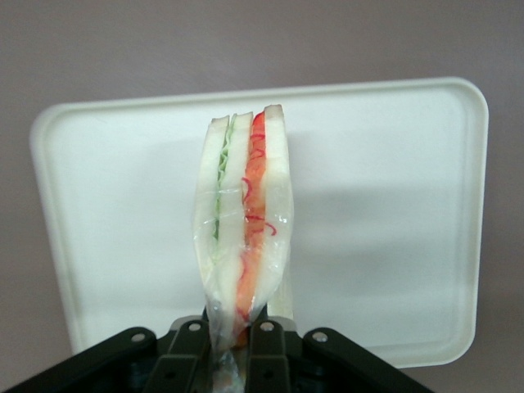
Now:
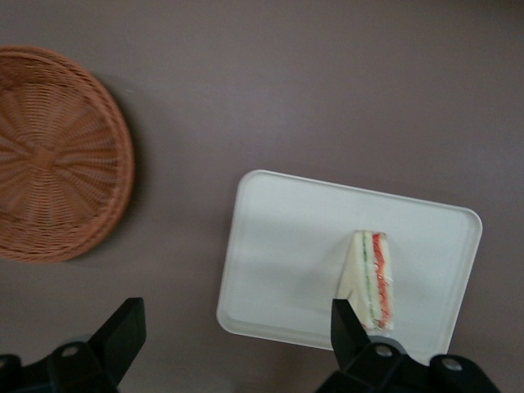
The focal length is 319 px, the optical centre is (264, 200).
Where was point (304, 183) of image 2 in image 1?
[152, 115]
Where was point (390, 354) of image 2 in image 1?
on the gripper
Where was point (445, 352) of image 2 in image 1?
[473, 333]
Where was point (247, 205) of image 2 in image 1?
[70, 179]
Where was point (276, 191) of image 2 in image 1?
[109, 143]
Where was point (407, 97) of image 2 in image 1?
out of view
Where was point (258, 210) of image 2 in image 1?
[91, 184]
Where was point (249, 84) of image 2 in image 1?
out of view
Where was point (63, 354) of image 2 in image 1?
on the gripper
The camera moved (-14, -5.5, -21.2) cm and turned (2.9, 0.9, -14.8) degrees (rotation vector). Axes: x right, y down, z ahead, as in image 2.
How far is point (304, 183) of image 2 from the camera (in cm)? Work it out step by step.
Same point in image 1: (152, 115)
Lens distortion: small
With the camera's turn undone = (152, 115) rotated by (-2.9, -0.9, 14.8) degrees = (171, 105)
Disparity in x = 171 - 304 = -133 px
Pixels from centre = 171 - 264 = -93 px
Depth = (focal length · move right - pixels from centre · move ahead) / disparity = (319 · (-14) - (-93) · (-21.2)) / (-133) = (-4466 - 1971.6) / (-133) = -6437.6 / (-133) = 48.4 cm
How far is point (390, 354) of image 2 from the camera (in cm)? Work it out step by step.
Same point in image 1: it moves with the camera, so can't triangulate
Depth ≈ 10.1 cm
